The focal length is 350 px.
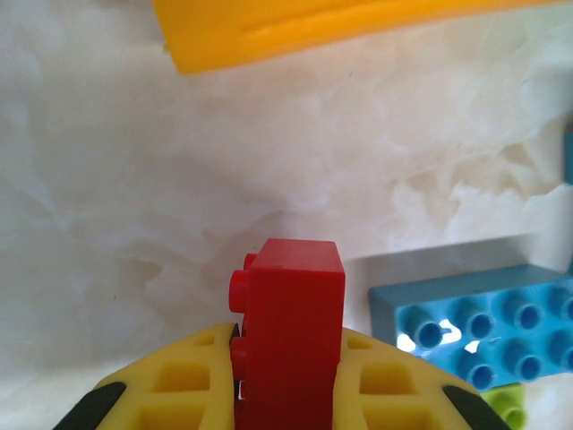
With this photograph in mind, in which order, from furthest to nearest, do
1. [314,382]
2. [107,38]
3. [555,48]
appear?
[555,48] → [107,38] → [314,382]

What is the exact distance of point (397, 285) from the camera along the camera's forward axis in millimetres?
121

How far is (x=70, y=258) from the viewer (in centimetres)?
10.5

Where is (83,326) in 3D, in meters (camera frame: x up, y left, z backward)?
(-0.034, 0.061, -0.108)

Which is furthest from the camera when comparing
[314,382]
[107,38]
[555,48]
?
[555,48]

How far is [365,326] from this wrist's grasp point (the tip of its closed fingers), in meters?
0.04

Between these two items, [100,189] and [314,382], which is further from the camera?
[100,189]

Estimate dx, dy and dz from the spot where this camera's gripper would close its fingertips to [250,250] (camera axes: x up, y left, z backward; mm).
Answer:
(24, 11, -19)

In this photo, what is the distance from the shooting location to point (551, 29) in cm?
12.0

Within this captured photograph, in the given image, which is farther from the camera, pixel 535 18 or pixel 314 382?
pixel 535 18

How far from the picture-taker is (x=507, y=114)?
12.1 centimetres

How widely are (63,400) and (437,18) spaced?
0.17 metres

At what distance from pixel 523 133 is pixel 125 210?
0.14m

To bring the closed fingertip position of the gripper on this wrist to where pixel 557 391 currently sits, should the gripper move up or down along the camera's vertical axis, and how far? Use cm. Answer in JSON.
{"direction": "down", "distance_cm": 3.4}

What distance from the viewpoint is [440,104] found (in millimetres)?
117

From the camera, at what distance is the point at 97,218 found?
105 millimetres

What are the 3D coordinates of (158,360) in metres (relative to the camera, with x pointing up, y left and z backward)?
(-0.029, 0.025, -0.071)

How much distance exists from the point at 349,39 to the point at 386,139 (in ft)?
0.11

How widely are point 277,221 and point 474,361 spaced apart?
7.3 cm

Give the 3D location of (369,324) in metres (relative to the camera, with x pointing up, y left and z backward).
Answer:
(-0.037, -0.031, -0.122)

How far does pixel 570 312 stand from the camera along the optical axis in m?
0.11

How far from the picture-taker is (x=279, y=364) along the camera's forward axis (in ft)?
0.22

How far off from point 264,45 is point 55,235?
8.1cm

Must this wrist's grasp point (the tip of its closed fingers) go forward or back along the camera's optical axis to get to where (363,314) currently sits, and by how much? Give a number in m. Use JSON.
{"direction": "forward", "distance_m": 0.027}

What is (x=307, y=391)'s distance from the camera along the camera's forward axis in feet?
0.20

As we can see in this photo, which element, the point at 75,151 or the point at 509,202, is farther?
the point at 509,202

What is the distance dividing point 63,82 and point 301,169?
0.07m
